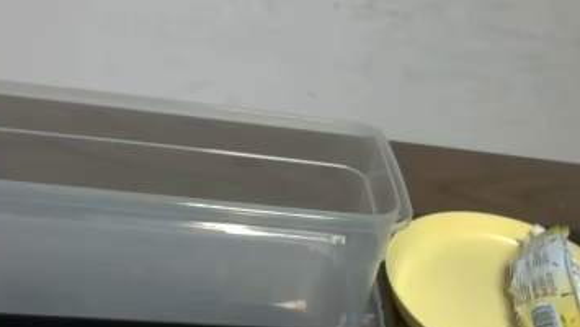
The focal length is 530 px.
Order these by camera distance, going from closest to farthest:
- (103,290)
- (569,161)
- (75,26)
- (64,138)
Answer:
1. (103,290)
2. (64,138)
3. (75,26)
4. (569,161)

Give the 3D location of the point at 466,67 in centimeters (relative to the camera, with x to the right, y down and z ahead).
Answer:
(19.4, -10.4, 58.2)

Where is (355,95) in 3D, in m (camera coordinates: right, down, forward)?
(0.074, -0.075, 0.600)

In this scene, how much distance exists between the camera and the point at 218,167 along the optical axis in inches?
15.46

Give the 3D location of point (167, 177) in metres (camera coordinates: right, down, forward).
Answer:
(-0.089, 0.011, 0.395)

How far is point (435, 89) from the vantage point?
0.594 m

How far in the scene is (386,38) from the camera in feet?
1.878

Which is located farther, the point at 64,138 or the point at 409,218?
the point at 64,138

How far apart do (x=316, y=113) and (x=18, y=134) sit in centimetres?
31.7

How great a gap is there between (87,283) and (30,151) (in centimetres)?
13.9

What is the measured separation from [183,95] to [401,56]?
9.52 inches

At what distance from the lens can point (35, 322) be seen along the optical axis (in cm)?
26.8

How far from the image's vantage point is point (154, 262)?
28.4cm

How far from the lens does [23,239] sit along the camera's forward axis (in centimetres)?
27.7

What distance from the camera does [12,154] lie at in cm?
38.8

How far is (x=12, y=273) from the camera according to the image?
0.952 ft

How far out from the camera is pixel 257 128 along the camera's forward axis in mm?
384

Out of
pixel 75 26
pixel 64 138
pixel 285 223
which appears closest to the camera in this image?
pixel 285 223

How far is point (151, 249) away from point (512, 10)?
460 mm

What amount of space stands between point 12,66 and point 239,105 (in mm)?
245

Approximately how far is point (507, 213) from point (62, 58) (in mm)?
487
